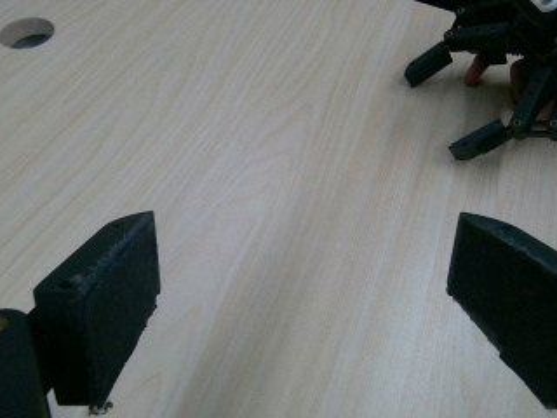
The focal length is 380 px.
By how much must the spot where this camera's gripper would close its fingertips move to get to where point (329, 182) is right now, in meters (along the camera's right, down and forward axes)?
(0.032, -0.028, 0.177)

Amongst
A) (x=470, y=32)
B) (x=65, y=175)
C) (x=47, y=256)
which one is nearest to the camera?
(x=47, y=256)

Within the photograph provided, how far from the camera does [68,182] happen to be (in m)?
0.271

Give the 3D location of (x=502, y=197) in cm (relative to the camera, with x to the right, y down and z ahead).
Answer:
(17.4, -0.9, 29.6)

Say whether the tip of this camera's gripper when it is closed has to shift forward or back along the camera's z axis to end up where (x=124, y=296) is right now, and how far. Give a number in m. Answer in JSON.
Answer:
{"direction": "back", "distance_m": 0.037}

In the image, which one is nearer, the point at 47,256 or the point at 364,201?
the point at 47,256

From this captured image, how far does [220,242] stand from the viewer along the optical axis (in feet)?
0.840

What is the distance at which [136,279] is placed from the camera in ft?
0.270

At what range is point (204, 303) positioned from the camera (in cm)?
23.4

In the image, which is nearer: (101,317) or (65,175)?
(101,317)

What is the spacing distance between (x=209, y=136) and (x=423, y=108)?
0.633ft

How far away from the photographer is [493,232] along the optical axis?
83 millimetres

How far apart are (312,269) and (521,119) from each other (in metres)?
0.186

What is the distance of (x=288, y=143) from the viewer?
30.7 cm

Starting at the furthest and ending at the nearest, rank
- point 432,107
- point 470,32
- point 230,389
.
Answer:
1. point 432,107
2. point 470,32
3. point 230,389

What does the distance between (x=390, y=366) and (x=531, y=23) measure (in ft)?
0.862

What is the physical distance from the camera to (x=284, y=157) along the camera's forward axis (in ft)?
0.981

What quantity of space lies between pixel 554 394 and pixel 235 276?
0.193m

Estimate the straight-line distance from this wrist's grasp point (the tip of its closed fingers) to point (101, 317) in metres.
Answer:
0.062

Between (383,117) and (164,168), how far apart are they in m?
0.191

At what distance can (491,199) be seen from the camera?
11.59 inches

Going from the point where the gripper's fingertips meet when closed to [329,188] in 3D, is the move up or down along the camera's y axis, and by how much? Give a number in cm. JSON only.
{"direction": "up", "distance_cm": 2.3}

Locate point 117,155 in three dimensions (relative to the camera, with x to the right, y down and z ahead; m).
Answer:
(-0.124, -0.041, 0.287)

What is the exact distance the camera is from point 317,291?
0.244 meters

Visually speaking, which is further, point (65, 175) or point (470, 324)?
point (65, 175)

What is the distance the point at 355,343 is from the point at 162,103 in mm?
242

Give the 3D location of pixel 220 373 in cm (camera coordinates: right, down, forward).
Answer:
(-3.3, 9.4, 21.4)
